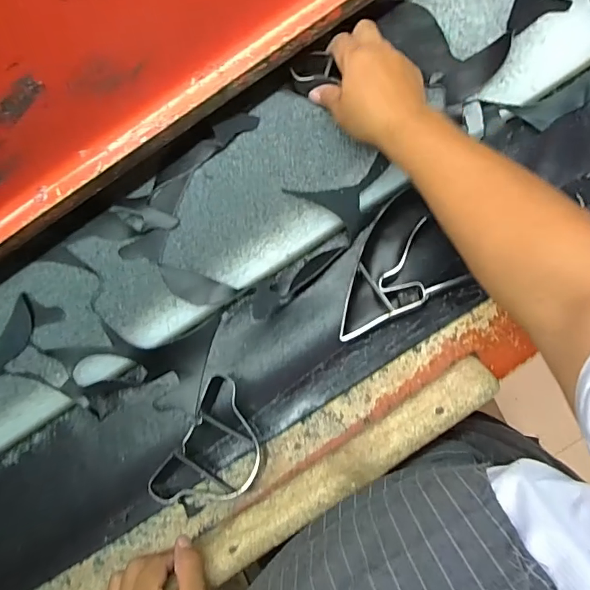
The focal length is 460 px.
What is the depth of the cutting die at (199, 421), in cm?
46.0
